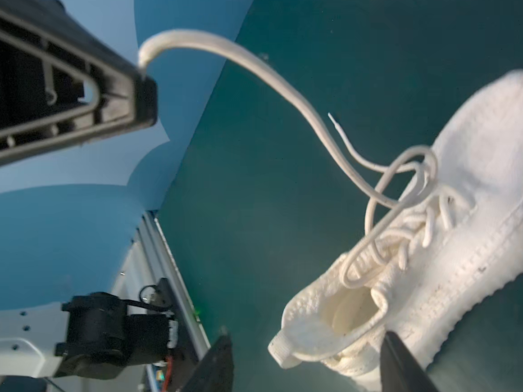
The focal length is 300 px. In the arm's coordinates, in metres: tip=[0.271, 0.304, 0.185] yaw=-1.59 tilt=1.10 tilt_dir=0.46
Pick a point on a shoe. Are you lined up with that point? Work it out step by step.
Shoe: at (446, 248)
Where the gripper would land if lowered straight down: (463, 338)
Gap right in the image ~ 0.012 m (measured parallel to the ground, though from here the point appears left of the landing spot)
Gap up in the image ~ 0.050 m
Image right, in the arm's axes = (cos(yaw), sin(yaw)) = (cos(-1.59), sin(-1.59)) = (-0.019, -1.000)
Image up, in the arm's axes = (-sin(yaw), cos(yaw)) = (1.000, -0.019)
Move = gap right * image right + gap up * image up = 0.012 * (-0.019, -1.000) + 0.050 * (1.000, -0.019) = (0.050, -0.013) m
Target = tip + move = (0.271, 0.304) + (0.050, -0.013) = (0.321, 0.291) m
Length of the move = sqrt(0.050**2 + (-0.013)**2) = 0.052 m
Lined up (within 0.02 m)? 0.052 >= 0.02, so no
